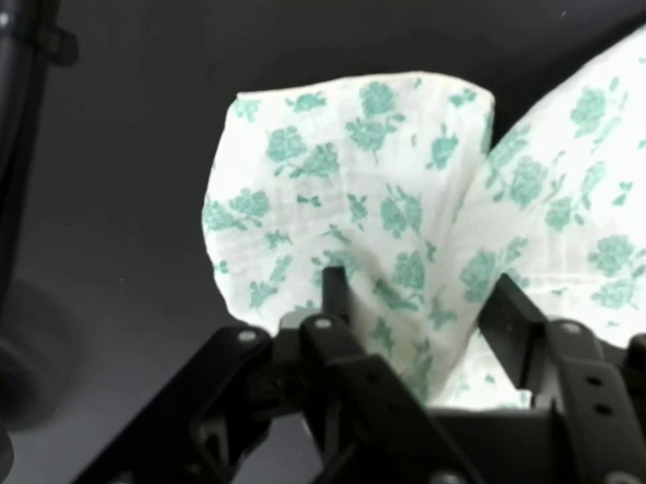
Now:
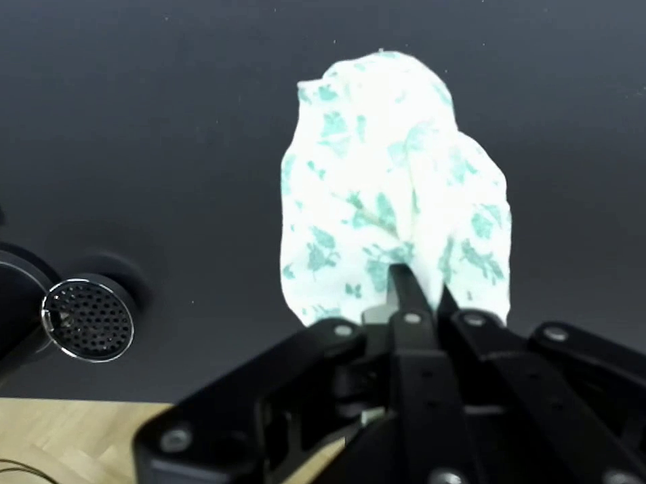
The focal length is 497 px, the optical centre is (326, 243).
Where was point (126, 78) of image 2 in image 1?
[132, 27]
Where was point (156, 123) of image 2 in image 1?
[171, 149]
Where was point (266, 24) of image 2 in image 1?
[521, 43]
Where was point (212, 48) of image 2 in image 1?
[369, 45]
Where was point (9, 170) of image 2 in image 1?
out of view
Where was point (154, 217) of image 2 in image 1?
[102, 311]
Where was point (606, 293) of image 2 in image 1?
out of view
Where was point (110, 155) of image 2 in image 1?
[43, 171]
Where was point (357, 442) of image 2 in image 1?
on the gripper
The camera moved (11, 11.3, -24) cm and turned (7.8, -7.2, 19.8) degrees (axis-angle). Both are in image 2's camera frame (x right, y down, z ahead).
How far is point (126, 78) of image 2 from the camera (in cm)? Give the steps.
Match in image 1: (132, 27)
Lens distortion: small
With the camera's turn undone = (132, 27) rotated by (-7.8, 7.2, -19.8) degrees = (161, 170)
Shift in y = 170 - 78 = 92 px
Pixels from centre = 170 - 243 = -73 px
Depth = (focal length · move down - pixels from centre · move ahead) / shift = (497 · 11.3 - (-73) · (-24)) / 92 = (5616.1 - 1752) / 92 = 3864.1 / 92 = 42.0 cm
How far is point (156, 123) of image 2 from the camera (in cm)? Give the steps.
Match in image 1: (171, 149)
Lens distortion: small
With the camera's turn undone = (171, 149) rotated by (-7.8, 7.2, -19.8) degrees = (227, 263)
Shift in y = 263 - 123 = 140 px
Pixels from centre = 263 - 243 = 20 px
Depth = (focal length · move down - pixels from centre · move ahead) / shift = (497 · 11.3 - 20 · (-24)) / 140 = (5616.1 - (-480)) / 140 = 6096.1 / 140 = 43.5 cm
